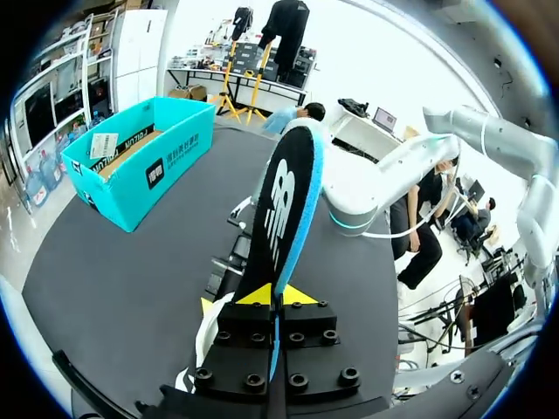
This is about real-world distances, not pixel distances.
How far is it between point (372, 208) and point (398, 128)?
3019 mm

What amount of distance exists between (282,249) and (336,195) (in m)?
0.203

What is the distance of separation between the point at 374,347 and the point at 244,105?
11.009 feet

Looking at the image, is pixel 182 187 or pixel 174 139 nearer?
pixel 174 139

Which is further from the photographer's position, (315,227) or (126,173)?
(315,227)

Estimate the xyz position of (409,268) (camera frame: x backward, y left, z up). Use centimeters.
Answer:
(-119.1, -108.1, -45.0)

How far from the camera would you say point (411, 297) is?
1317 mm

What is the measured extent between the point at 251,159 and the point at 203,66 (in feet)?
8.698

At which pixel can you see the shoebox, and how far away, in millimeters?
(140, 165), 277 millimeters

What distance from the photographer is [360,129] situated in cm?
252.0

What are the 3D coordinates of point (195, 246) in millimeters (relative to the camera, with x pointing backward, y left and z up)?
(-348, 169, -67)

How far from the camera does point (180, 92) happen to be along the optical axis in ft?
7.218

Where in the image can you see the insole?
[289, 201]

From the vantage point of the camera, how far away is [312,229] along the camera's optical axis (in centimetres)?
47.0

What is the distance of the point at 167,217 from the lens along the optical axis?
0.367 metres

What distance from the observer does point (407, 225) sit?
103.0 centimetres

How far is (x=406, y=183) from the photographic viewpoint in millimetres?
325

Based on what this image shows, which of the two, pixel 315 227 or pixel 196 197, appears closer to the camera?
pixel 196 197

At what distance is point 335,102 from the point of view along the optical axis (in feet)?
7.659
